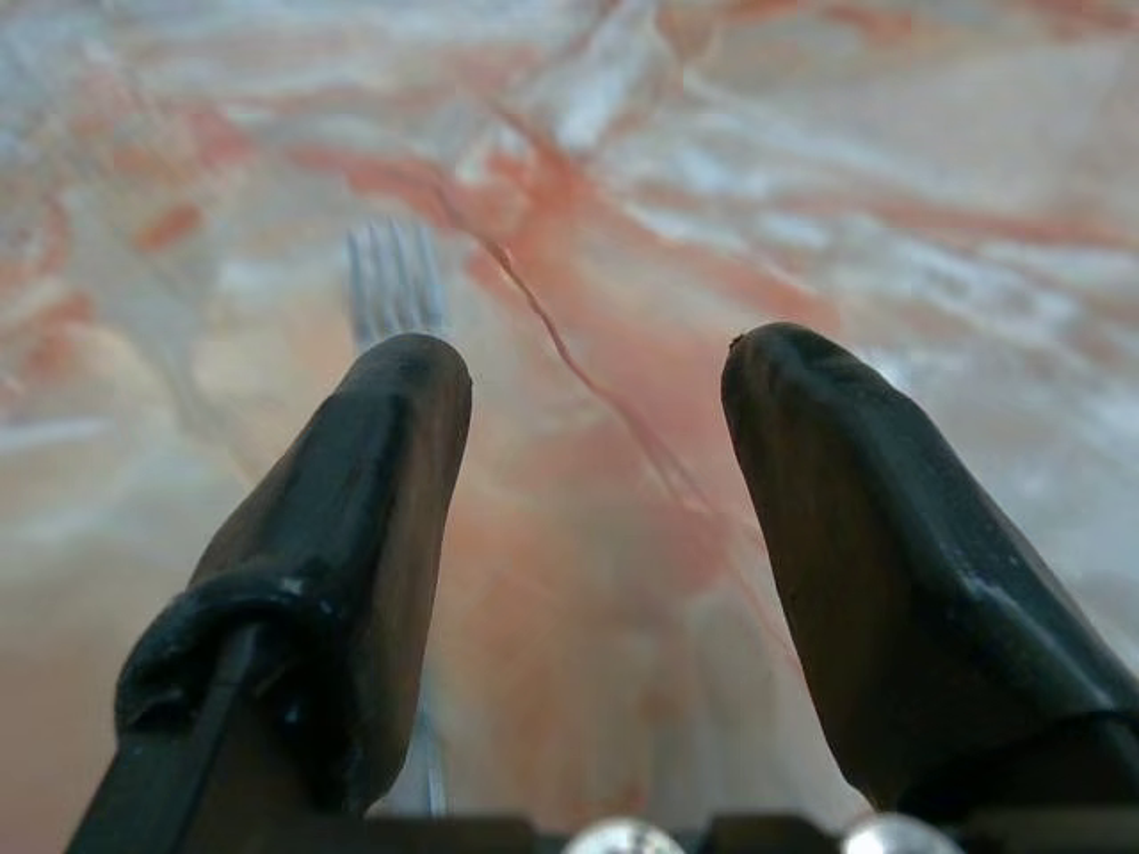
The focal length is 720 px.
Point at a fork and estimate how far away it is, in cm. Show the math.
Location: (394, 265)
Endpoints: (348, 289), (439, 272)
Span in the image = sqrt((439 - 348)^2 + (289 - 272)^2) = 93 px
Physical span: about 2.6 cm
Distance from the camera = focal length * physical span / span in the image = 720 * 2.6 / 93 = 20.1 cm
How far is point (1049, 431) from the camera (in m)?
0.145
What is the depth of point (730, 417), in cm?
11.3
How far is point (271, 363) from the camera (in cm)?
18.4
